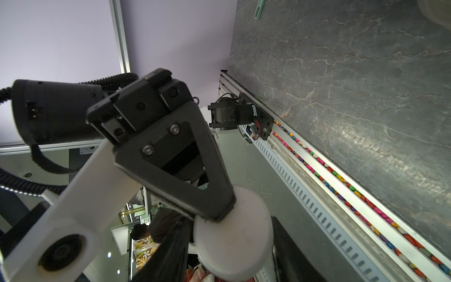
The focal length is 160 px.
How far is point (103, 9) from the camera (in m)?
0.490
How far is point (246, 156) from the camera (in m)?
0.578
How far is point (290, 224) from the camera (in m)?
0.412
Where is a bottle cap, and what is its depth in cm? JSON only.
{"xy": [234, 234], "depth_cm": 8.0}
